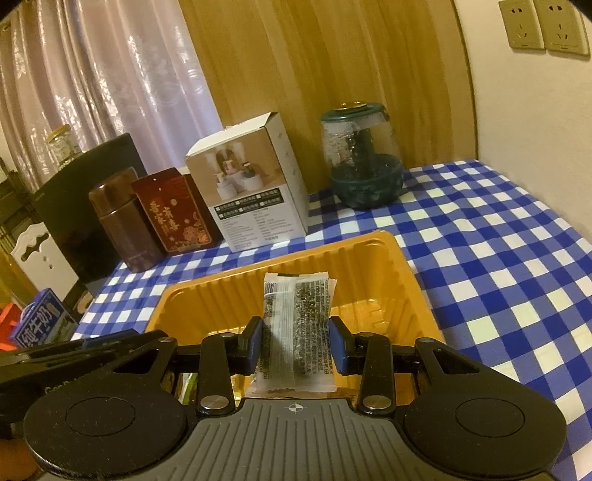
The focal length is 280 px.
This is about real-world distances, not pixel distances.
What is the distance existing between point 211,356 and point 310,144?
1.583 feet

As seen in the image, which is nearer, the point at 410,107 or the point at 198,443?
the point at 198,443

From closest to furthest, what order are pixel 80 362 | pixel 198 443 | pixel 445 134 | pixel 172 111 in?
pixel 198 443 < pixel 80 362 < pixel 445 134 < pixel 172 111

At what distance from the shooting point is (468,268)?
0.281 meters

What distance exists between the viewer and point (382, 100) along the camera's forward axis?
443mm

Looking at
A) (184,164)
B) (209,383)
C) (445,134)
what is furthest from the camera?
(184,164)

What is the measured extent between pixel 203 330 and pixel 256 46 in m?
0.469

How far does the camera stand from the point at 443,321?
242 millimetres

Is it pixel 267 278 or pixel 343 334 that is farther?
pixel 267 278

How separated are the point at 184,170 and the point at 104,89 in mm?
1299

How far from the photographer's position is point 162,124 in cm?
120.1

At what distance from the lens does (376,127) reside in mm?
367

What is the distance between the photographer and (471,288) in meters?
0.260

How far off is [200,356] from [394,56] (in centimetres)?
54.9

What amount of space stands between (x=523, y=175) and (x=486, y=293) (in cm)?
29.8

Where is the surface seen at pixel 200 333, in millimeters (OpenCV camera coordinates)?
(-121, 98, 324)

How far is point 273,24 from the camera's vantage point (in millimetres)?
357

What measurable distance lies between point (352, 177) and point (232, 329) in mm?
281

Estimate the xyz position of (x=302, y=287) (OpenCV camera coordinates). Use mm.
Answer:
(3, 18, 156)

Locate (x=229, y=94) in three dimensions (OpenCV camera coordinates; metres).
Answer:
(-0.122, -0.294, 0.434)

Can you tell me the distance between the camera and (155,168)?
134.3 cm

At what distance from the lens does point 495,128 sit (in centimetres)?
39.5

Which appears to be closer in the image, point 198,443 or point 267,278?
point 198,443
